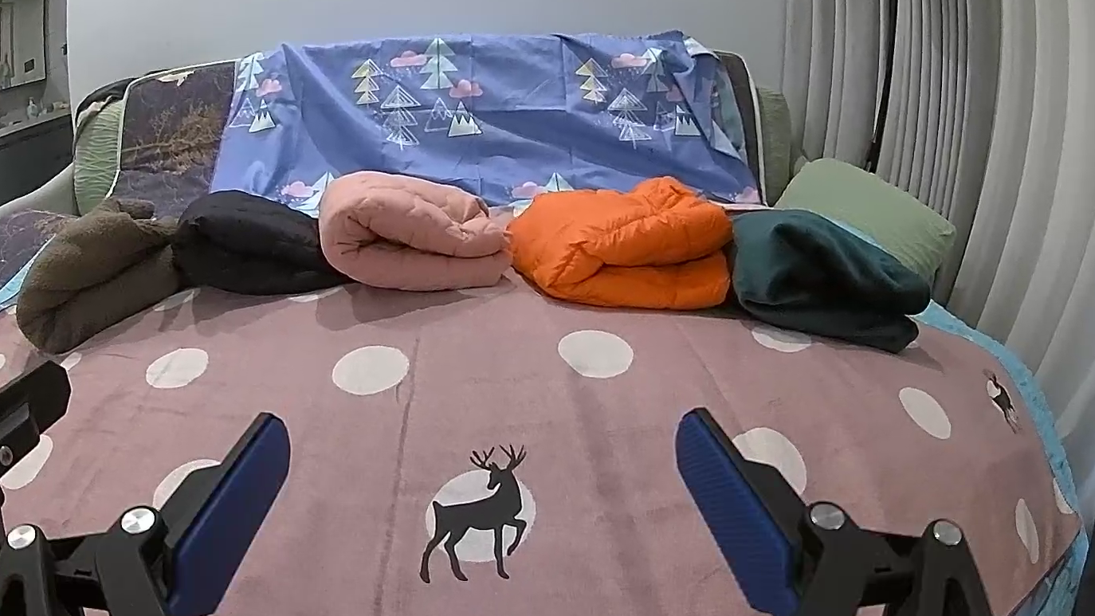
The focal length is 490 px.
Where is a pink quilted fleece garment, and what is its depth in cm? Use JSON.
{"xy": [389, 229], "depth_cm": 52.2}
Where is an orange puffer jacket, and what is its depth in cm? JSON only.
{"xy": [641, 247], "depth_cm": 50.1}
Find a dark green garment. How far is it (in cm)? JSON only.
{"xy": [801, 272], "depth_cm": 42.3}
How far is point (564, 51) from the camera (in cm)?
122.0
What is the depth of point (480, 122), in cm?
121.4
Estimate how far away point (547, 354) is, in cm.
43.8
